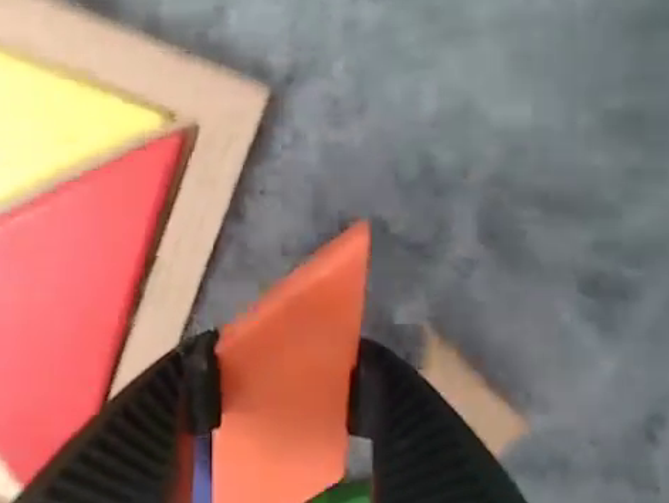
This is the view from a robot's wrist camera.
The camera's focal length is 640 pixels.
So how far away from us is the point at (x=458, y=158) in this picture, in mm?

Roughly 132 mm

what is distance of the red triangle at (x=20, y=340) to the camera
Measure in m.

Roughly 0.126 m

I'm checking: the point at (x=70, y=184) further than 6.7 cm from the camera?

Yep

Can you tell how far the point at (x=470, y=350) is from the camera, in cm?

Roughly 14.7 cm

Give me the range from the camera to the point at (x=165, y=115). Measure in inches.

Roughly 4.6 in

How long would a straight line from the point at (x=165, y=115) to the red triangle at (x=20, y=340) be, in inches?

Roughly 2.1 in

